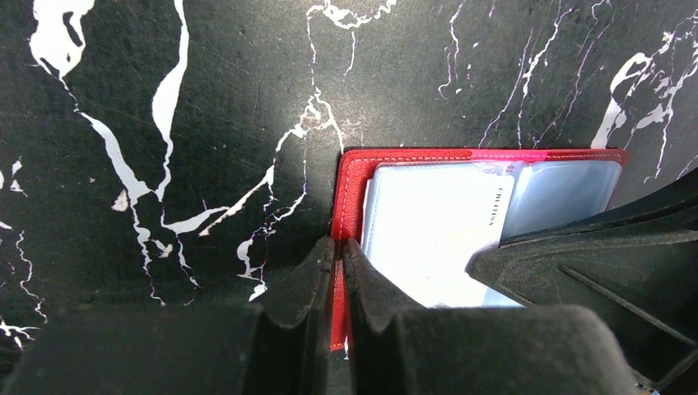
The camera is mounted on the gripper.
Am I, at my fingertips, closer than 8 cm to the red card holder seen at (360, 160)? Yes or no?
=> yes
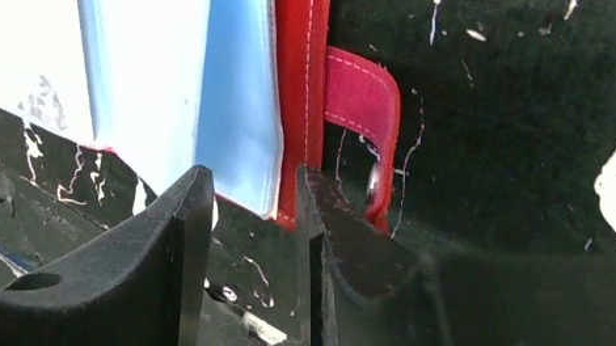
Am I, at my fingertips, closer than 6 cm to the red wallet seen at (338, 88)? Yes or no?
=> yes
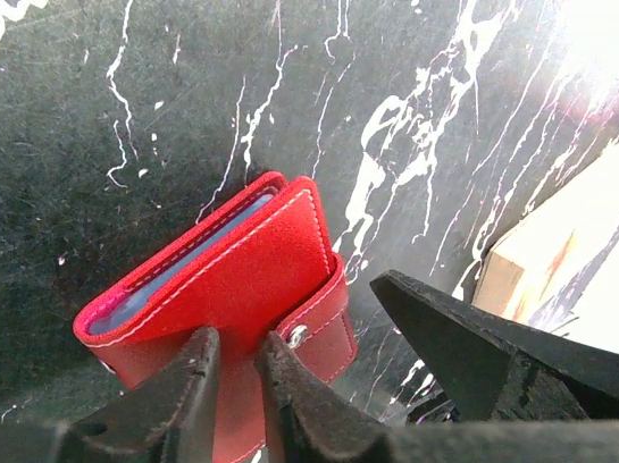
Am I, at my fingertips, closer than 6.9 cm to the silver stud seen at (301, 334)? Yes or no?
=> yes
